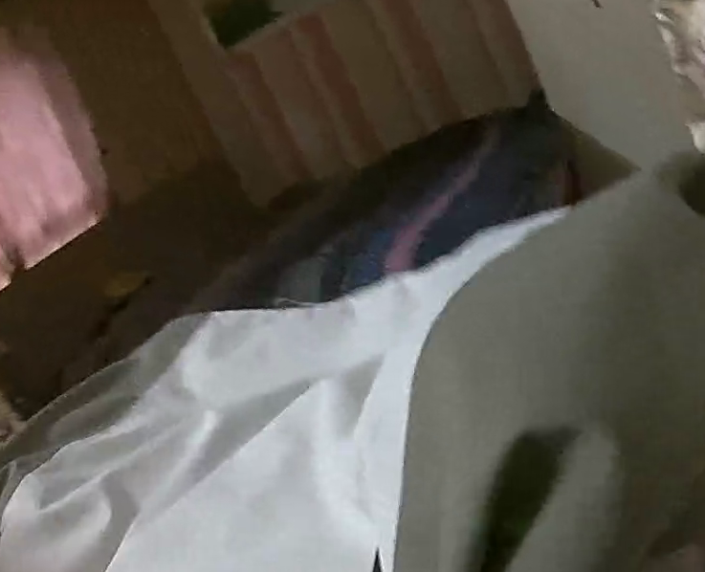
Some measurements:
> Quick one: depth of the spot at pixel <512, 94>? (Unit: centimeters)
298 cm.
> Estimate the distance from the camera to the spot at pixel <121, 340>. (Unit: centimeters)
229 cm.
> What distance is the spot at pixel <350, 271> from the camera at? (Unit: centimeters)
154 cm.
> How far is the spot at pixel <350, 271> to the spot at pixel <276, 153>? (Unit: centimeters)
238 cm.
